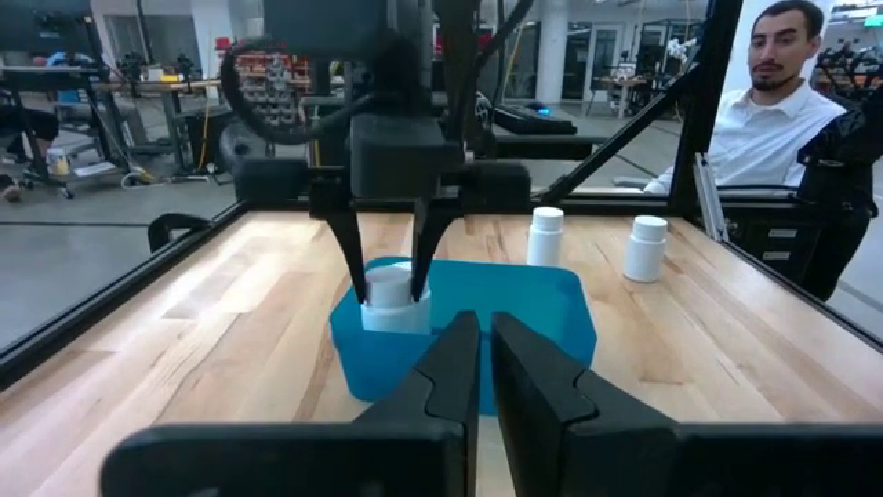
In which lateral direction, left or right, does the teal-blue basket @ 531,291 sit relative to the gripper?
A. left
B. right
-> B.
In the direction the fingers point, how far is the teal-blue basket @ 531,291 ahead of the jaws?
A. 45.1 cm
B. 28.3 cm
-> B.
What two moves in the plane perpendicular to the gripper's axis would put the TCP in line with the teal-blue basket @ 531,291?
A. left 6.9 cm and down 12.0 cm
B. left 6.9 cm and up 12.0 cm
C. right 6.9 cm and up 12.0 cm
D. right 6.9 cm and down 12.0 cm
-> D.
